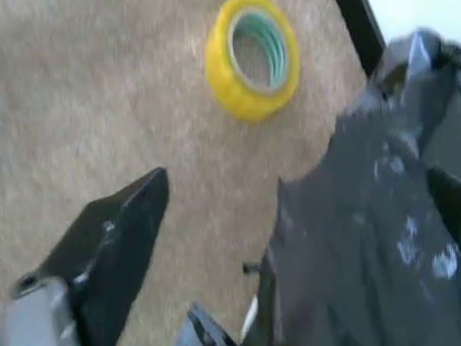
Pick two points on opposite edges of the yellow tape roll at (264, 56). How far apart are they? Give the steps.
True size ≈ 13.2 cm
Opposite edges: (206, 56), (299, 56)
Size in pixels = 299 - 206 = 93 px
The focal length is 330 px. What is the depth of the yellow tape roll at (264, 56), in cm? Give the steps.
Depth = focal length × true size / size in pixels = 330 × 13.2 / 93 = 46.8 cm
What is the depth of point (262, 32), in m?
0.462
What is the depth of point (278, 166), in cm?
45.9
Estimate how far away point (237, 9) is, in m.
0.427
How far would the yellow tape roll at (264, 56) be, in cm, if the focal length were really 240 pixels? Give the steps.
Depth = focal length × true size / size in pixels = 240 × 13.2 / 93 = 34.1 cm
